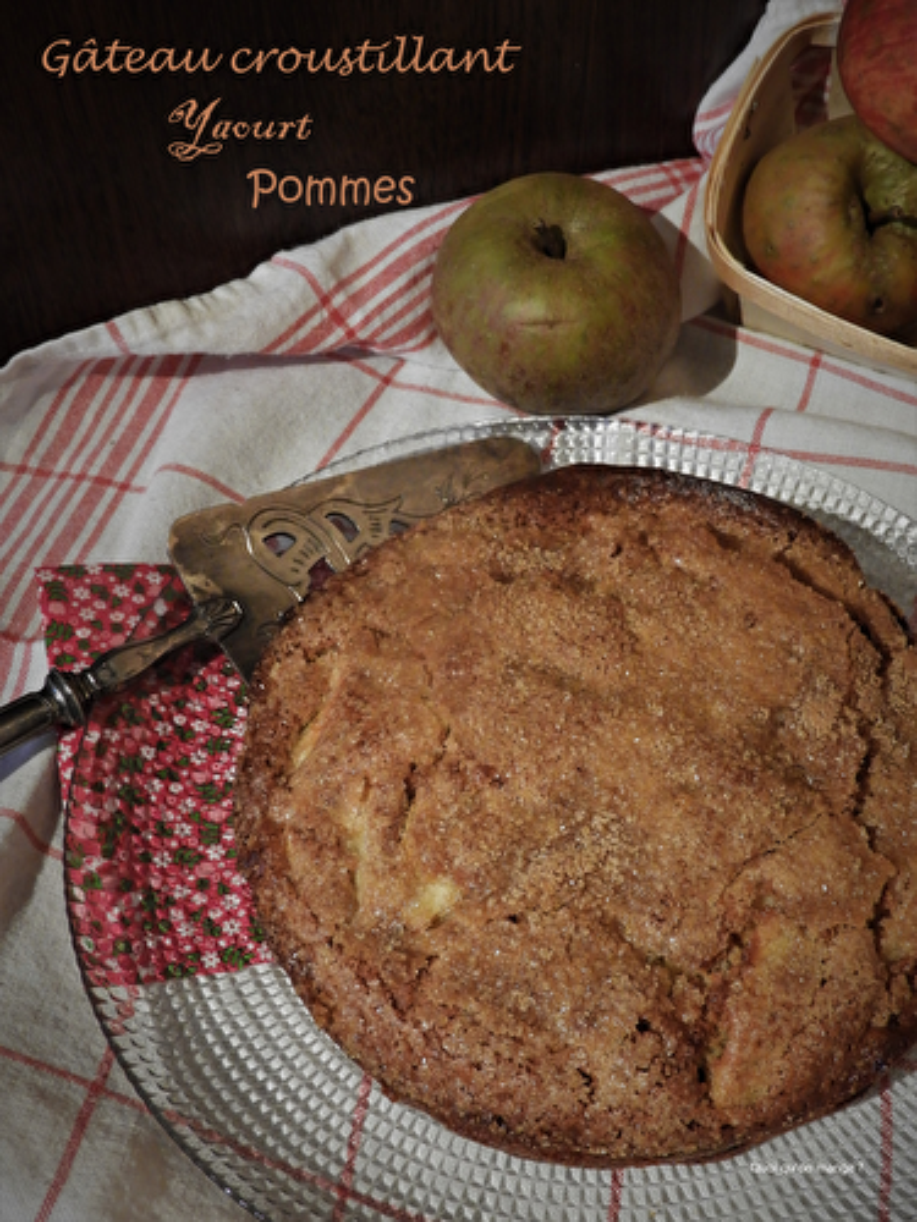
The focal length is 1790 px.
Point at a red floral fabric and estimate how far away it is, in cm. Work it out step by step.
Location: (147, 785)
Opposite edges: (118, 565), (172, 976)
Apparent span = √((172 - 118)² + (976 - 565)²) = 415 px
Real span ≈ 11.0 cm
Depth = focal length × real span / apparent span = 1790 × 11.0 / 415 = 47.4 cm
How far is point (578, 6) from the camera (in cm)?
57.5
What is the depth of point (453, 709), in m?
0.43
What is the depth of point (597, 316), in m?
0.55
